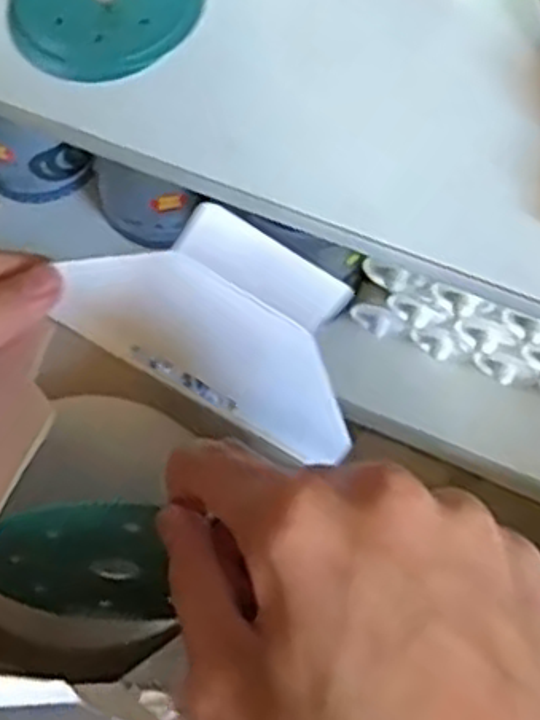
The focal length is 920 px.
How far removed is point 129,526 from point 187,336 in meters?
0.068

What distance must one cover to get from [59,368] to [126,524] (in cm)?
5.8

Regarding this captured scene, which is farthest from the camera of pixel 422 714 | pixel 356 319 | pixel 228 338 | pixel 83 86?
pixel 356 319

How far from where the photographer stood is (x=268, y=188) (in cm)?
48.0

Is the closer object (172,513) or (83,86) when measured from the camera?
(172,513)

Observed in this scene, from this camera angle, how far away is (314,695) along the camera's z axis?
22.3 centimetres

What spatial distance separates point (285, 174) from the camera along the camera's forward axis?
48.4 cm

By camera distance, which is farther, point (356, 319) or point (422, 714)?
point (356, 319)

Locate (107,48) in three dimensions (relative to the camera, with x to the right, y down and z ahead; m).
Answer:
(-0.090, -0.172, 0.485)

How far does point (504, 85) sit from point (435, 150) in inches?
2.01

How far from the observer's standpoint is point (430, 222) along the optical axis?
473 mm

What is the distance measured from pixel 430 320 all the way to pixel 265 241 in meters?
0.399

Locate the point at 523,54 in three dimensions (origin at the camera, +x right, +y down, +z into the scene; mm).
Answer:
(136, -163, 484)

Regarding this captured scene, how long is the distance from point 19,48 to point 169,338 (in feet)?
0.802

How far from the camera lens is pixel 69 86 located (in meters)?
0.482

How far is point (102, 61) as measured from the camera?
485 millimetres

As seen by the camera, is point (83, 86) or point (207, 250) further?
point (83, 86)

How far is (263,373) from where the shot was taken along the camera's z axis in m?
0.335

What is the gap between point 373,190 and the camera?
0.481 metres

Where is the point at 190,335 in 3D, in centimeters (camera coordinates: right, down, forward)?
(-2.9, -1.0, 33.5)

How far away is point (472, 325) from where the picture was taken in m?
0.684

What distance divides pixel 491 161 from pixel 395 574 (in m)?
0.302

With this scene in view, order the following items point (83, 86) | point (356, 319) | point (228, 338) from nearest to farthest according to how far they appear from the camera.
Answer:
point (228, 338) < point (83, 86) < point (356, 319)
